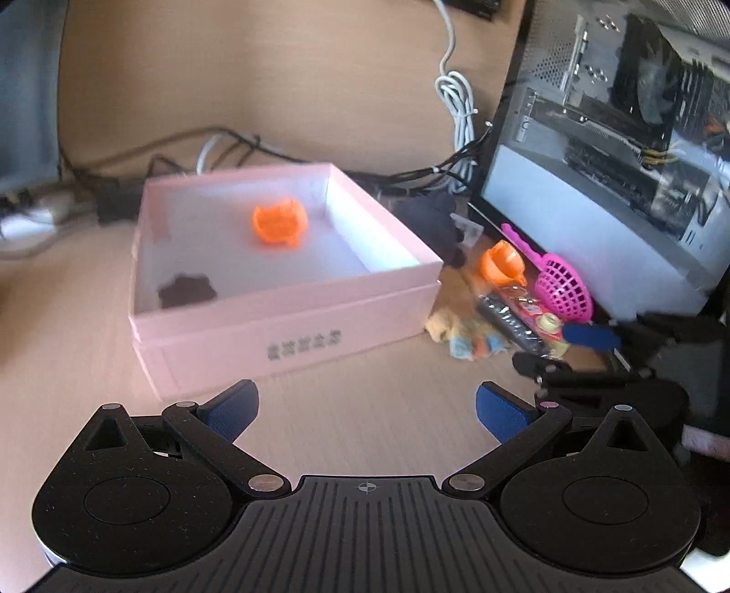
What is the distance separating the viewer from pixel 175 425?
0.075 m

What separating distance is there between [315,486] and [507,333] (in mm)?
241

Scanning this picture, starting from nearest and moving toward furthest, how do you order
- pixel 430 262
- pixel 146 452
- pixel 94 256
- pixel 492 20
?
pixel 146 452, pixel 430 262, pixel 94 256, pixel 492 20

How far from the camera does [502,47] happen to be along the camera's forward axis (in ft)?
1.235

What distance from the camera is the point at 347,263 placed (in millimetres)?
322

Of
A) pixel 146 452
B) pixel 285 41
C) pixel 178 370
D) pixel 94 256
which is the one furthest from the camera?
pixel 285 41

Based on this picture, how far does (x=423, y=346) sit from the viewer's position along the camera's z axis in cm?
25.8

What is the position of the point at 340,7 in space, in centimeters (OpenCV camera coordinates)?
(-3.1, -35.6, 29.9)

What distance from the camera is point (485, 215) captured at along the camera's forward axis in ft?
1.430

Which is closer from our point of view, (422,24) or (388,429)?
(388,429)

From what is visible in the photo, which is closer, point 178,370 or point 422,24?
point 178,370

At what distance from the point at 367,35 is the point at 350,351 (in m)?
0.380

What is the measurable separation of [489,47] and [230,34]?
35.6 centimetres

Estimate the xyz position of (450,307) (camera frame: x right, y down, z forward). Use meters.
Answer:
(0.068, 0.005, 0.269)

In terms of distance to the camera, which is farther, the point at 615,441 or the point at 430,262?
the point at 430,262

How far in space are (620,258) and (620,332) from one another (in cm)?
11.7

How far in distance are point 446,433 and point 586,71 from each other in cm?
38.1

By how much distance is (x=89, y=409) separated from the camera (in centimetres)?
15.8

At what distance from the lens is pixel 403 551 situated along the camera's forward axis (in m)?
0.043

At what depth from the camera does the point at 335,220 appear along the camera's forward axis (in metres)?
0.359

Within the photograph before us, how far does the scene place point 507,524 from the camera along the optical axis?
0.048 m

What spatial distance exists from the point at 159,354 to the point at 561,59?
51.3 centimetres

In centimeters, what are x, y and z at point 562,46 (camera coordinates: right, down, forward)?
(24.1, -31.3, 27.8)
